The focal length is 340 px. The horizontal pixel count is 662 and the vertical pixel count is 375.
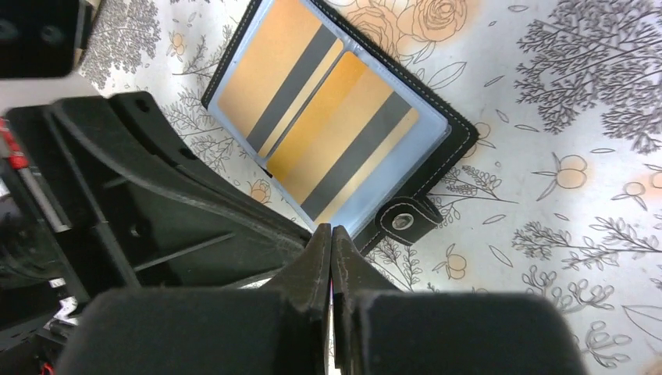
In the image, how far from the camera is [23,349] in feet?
1.313

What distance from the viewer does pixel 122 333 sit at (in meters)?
0.031

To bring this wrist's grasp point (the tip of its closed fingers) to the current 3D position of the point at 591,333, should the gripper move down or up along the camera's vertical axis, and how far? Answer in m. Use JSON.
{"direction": "down", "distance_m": 0.046}

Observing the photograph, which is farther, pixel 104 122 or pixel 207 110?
pixel 207 110

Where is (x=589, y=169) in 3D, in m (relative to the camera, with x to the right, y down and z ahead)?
(0.110, -0.009, 0.145)

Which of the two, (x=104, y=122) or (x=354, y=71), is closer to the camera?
(x=104, y=122)

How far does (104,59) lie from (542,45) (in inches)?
13.15

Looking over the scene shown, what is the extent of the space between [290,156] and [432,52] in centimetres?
9.6

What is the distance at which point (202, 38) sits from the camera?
0.783ft

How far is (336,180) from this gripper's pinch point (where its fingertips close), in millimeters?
47

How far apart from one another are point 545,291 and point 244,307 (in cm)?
17.0

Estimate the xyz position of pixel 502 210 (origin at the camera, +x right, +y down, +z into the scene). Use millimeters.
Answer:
(81, 9, 163)

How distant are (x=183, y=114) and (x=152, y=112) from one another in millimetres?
97

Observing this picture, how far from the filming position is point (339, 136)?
7.31 inches

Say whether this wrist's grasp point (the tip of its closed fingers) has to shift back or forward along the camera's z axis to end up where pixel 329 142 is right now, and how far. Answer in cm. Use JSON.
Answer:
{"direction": "forward", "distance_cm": 4.0}

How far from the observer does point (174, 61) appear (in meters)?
0.255

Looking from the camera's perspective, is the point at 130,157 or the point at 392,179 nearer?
the point at 130,157

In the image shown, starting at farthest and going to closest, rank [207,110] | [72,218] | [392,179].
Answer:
1. [207,110]
2. [392,179]
3. [72,218]

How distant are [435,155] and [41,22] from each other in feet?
0.608

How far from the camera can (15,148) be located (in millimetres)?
129

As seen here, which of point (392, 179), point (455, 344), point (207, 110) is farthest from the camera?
point (207, 110)

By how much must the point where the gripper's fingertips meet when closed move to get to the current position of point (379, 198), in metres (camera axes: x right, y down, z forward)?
(0.025, -0.015, 0.032)

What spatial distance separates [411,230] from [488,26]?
0.101 m

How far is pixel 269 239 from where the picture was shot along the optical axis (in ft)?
0.469

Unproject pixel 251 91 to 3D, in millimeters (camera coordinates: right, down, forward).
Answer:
(-52, -62, 211)

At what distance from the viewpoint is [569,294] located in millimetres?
154

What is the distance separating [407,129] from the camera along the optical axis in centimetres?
16.9
